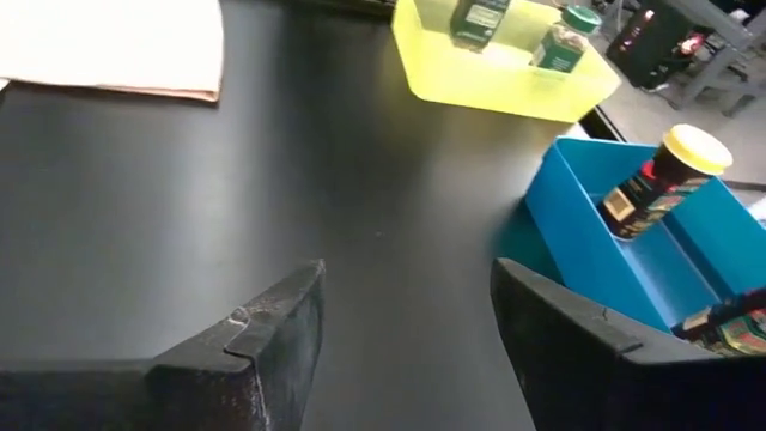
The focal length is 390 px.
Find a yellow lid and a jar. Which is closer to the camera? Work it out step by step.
Yellow lid: pixel (692, 144), depth ≈ 31.5 cm
Jar: pixel (565, 43), depth ≈ 46.1 cm
Depths: 31.5 < 46.1
Closer: yellow lid
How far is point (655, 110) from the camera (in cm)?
273.2
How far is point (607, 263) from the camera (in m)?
0.28
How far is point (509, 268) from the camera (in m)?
0.10
